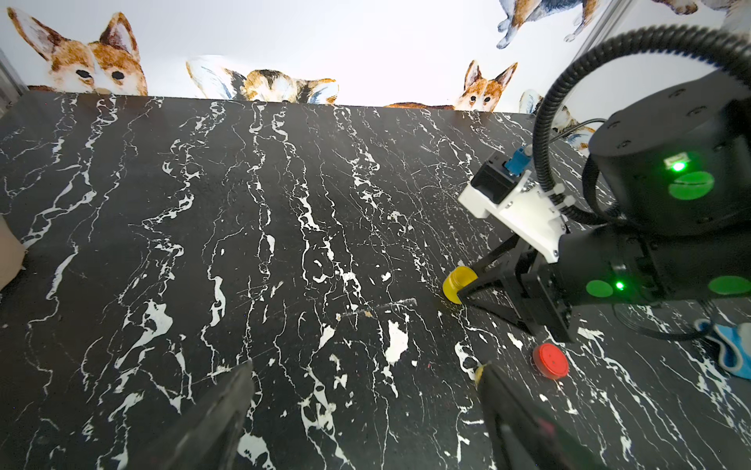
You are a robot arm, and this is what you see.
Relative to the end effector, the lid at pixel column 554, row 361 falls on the right.
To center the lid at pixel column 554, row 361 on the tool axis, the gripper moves 20.4 cm right and 16.2 cm down.
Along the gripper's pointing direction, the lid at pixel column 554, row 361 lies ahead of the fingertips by 13.3 cm.
